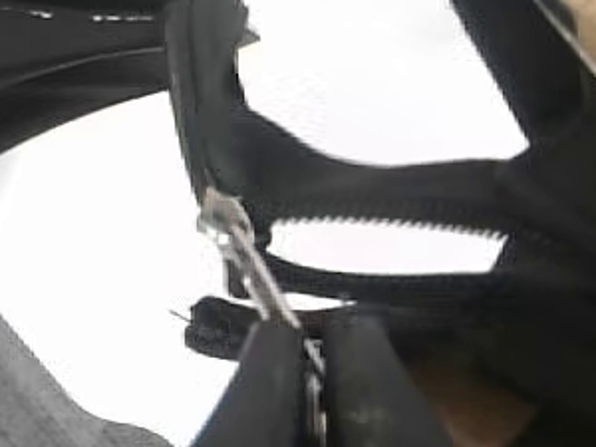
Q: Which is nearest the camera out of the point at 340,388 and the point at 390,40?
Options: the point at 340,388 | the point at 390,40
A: the point at 340,388
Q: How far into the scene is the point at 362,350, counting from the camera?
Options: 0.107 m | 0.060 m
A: 0.107 m
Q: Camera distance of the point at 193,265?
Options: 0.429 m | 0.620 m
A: 0.429 m
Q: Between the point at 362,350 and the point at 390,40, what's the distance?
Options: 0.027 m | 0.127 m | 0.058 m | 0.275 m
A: 0.275 m
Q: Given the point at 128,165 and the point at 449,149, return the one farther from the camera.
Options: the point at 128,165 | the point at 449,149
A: the point at 128,165
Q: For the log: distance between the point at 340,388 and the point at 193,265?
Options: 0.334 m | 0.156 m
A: 0.334 m
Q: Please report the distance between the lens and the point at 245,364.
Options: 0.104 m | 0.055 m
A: 0.104 m
